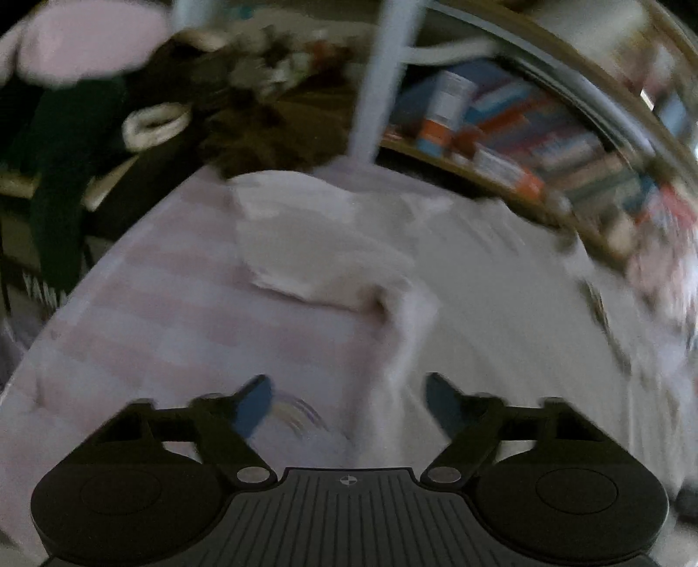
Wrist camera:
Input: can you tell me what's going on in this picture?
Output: a black two-fingered gripper is over a bed-like surface with a pink checked cover and a rumpled pale cloth, with a cluttered shelf behind it.
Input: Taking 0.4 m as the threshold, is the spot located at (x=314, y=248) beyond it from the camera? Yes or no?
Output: No.
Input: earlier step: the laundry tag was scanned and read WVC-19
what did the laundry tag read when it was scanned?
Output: WVC-19
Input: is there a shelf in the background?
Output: yes, there is
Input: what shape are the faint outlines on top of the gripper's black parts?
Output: they look like ovals.
